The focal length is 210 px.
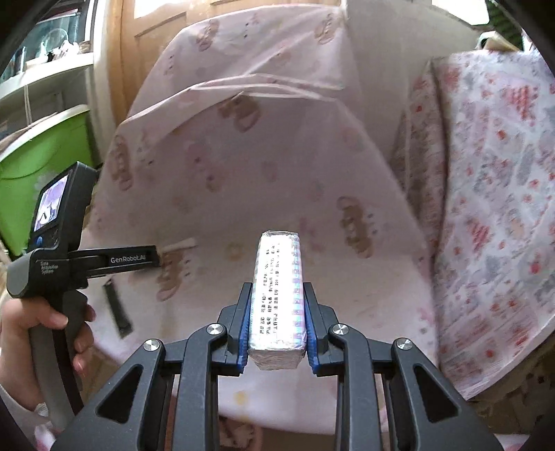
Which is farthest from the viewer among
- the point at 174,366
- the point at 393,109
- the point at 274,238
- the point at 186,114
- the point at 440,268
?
the point at 393,109

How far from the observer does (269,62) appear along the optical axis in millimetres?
291

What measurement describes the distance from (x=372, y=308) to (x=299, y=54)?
0.41m

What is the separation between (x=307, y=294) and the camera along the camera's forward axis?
0.11 meters

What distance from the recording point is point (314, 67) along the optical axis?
0.888 feet

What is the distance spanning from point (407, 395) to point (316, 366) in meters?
0.03

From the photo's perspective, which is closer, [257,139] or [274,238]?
[274,238]

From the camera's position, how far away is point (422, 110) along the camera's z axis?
26.9 centimetres

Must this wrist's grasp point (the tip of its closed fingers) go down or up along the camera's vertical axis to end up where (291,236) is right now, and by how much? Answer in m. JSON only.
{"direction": "up", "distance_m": 0.035}

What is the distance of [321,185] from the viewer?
0.26 meters

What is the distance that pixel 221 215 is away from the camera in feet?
0.95

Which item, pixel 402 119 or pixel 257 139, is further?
pixel 402 119

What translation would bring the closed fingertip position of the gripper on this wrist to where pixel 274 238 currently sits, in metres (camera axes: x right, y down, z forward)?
(-0.003, -0.034, 0.001)

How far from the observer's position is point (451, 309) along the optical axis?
0.20m

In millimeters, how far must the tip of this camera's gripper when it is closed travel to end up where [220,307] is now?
120

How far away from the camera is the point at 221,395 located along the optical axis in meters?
0.14

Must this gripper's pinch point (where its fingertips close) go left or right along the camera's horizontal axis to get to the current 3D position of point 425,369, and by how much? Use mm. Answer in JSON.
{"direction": "right", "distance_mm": 49}

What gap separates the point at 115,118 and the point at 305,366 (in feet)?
2.95

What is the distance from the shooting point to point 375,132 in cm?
34.6

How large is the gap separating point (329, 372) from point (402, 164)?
0.41 m

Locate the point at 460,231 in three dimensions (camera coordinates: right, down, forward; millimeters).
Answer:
(259, -3, 219)

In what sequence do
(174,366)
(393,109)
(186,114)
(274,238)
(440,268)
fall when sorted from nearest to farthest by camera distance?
(174,366), (274,238), (186,114), (440,268), (393,109)

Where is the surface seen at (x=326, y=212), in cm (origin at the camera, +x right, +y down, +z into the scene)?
(6.7, -2.8, 28.1)

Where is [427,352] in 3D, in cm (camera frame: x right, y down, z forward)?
(15.8, 12.5, 15.6)

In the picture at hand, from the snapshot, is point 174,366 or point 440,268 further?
point 440,268

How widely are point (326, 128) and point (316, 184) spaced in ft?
0.23

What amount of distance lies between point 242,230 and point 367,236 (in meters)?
0.18
